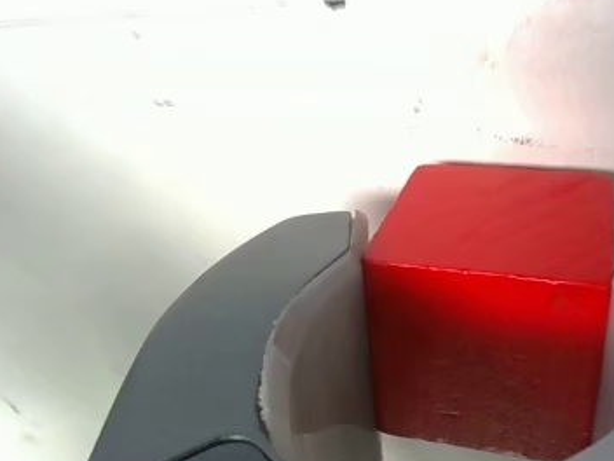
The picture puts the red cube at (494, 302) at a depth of 10.7 cm.
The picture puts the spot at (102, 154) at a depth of 18.9 cm.
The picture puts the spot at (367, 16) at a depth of 14.3 cm.
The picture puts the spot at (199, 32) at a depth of 16.0 cm.
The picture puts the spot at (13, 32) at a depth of 18.1 cm.
